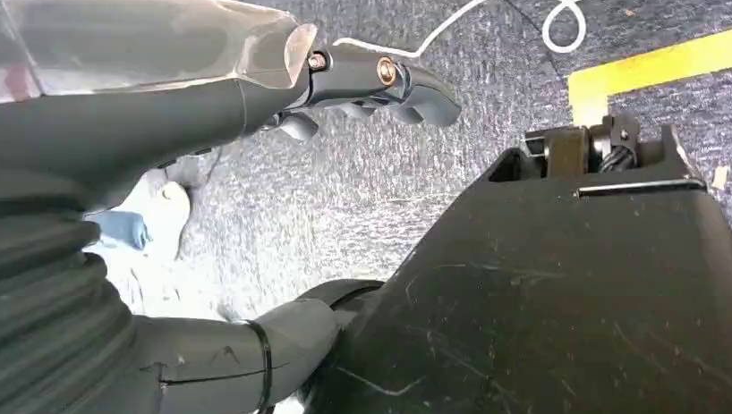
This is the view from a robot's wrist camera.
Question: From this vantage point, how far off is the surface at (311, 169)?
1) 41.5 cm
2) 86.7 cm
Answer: 2

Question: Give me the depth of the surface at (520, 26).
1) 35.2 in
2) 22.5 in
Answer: 2

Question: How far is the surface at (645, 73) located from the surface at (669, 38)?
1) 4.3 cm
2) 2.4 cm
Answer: 1

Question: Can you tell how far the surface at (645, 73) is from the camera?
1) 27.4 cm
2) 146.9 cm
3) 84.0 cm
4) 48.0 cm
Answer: 4

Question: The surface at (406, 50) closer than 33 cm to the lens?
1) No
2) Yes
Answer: 1

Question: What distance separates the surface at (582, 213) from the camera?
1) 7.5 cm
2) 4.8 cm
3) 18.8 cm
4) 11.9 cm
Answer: 4

